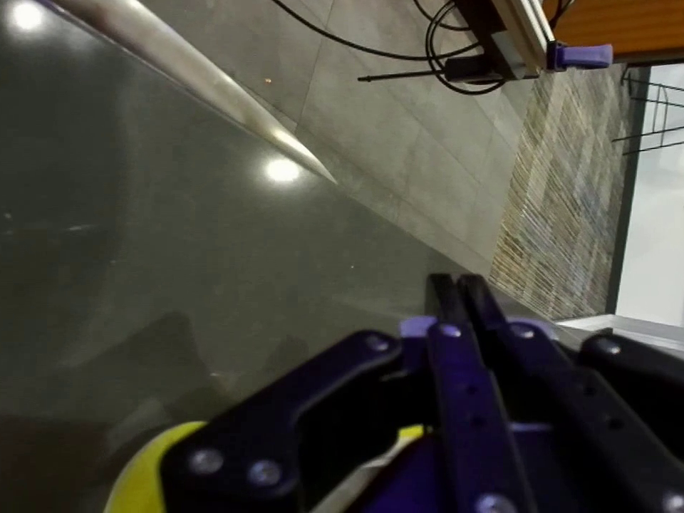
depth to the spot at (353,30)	60.1 inches
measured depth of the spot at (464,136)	87.1 inches
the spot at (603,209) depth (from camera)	173.8 inches
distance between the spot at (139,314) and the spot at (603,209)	190.7 inches
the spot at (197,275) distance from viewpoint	8.2 inches
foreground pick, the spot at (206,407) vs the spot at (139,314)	the spot at (139,314)
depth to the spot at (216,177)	8.2 inches
